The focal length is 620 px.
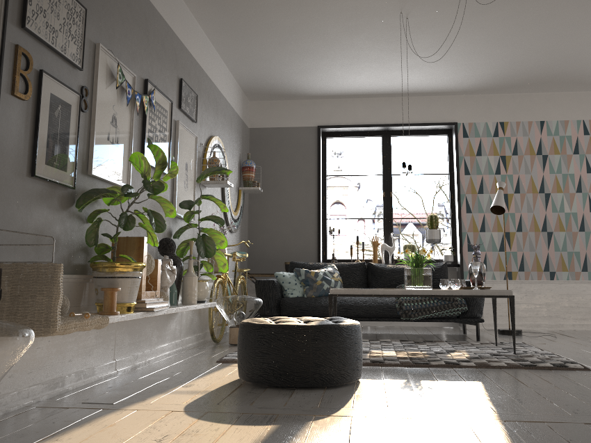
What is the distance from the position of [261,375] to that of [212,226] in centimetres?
266

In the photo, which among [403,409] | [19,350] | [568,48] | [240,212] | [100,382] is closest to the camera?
[19,350]

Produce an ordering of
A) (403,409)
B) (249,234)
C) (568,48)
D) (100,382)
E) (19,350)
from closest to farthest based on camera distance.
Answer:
(19,350)
(403,409)
(100,382)
(568,48)
(249,234)

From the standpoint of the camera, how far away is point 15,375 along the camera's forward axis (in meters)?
2.82

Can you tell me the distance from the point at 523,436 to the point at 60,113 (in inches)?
102

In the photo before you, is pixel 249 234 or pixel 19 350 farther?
pixel 249 234

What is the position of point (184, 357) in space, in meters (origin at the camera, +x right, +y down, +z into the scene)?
(-0.83, 1.01, 4.69)

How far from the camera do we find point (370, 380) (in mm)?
3656

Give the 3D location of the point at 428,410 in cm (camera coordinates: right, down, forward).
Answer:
(59, 84, 281)

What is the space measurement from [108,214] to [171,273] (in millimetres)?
759

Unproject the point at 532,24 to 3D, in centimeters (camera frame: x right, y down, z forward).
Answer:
(227, -188, 576)

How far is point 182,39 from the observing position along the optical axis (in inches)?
208

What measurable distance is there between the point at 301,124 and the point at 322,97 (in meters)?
0.46

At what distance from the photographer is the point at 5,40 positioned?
8.80ft

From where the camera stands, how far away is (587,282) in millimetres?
7602

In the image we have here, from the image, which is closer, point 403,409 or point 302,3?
point 403,409

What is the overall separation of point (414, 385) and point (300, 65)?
438cm

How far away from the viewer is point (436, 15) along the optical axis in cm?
557

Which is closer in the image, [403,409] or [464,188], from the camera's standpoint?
[403,409]

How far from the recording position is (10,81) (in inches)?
107

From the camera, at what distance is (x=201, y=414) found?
272 cm

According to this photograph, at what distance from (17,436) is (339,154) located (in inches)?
1484

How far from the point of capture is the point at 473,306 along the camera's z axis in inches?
242
